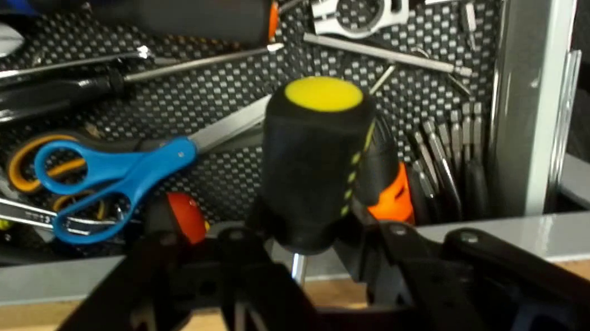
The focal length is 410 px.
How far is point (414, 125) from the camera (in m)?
0.26
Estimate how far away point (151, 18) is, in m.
0.21
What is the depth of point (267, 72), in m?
0.26
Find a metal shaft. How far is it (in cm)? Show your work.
Location: (409, 59)
Edges: (303, 37), (471, 73)
Size in the image = √((471 - 303)² + (73 - 37)²) = 172 px
Actual size ≈ 10.3 cm
Distance = focal length · actual size / size in the image = 410 · 10.3 / 172 = 24.6 cm
